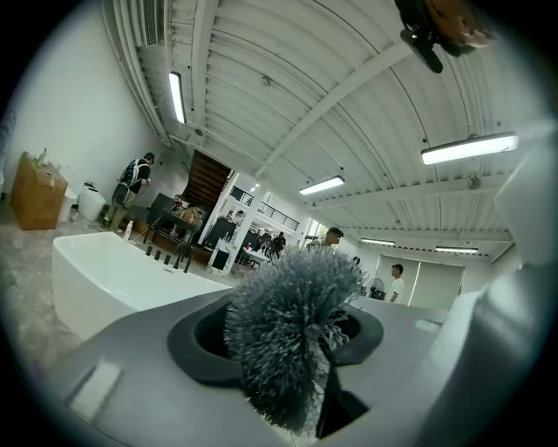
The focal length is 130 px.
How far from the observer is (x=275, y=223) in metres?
5.075

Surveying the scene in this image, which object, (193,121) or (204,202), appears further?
(204,202)

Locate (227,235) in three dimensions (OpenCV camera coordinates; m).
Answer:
(-1.411, 0.316, 3.428)

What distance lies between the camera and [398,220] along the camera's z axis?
111.65 inches

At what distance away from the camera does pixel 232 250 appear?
3.041 m

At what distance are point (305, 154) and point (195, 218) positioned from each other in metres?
3.046

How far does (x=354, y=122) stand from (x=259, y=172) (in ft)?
8.288

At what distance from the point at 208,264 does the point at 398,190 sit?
4.296 m

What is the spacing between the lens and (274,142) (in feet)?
7.747

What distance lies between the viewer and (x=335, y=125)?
1.533 m

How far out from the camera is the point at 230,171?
4.106m

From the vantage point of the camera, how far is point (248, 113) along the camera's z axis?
1.829m

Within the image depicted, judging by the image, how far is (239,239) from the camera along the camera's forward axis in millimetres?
3480

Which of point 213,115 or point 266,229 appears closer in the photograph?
point 213,115

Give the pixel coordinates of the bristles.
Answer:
(291,319)

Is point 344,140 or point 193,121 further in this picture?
point 193,121

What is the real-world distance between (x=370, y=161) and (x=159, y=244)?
4.923 meters

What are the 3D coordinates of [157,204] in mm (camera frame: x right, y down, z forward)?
(-3220, -503, 2732)
